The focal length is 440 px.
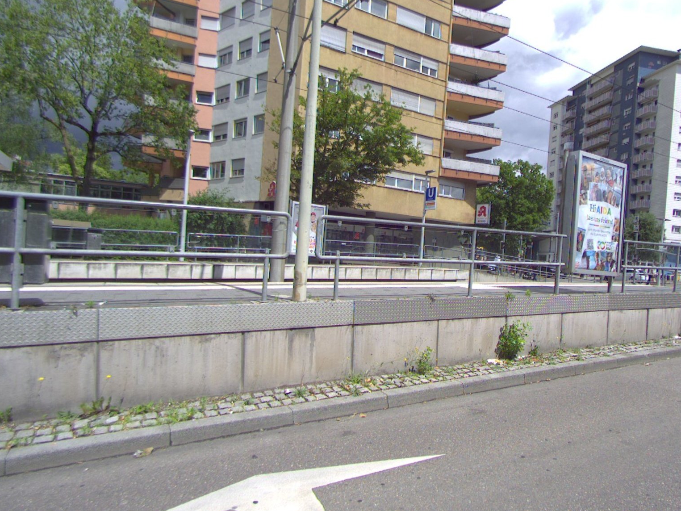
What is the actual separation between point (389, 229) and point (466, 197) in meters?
6.65

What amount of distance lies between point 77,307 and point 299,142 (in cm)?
249

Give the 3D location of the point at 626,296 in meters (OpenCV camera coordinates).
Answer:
(5.00, 0.69, 7.29)

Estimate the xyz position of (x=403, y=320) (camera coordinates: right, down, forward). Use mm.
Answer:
(758, 747, 5189)

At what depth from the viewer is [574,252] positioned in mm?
6778

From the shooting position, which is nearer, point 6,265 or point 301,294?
point 6,265

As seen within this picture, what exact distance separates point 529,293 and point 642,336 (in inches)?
119

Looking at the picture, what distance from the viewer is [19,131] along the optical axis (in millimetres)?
29259

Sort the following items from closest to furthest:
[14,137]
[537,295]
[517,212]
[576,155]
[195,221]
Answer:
[537,295] → [576,155] → [195,221] → [14,137] → [517,212]

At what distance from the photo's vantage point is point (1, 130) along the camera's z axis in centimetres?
2924

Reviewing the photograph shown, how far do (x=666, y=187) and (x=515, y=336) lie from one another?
86.5 metres

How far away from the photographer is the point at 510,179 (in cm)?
3990

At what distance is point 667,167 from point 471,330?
287 ft

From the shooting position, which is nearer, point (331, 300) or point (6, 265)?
point (6, 265)

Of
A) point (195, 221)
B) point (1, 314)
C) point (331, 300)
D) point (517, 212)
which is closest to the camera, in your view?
point (1, 314)

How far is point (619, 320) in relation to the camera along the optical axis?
7199 millimetres

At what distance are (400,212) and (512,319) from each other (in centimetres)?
2693

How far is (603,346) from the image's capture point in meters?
6.65

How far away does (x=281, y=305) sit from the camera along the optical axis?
14.7 feet

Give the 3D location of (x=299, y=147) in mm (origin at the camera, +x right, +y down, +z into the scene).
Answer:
(-421, -1084, 4663)

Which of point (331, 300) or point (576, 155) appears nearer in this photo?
point (331, 300)

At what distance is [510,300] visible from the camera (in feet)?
19.5

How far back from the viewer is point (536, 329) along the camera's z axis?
6.24 meters
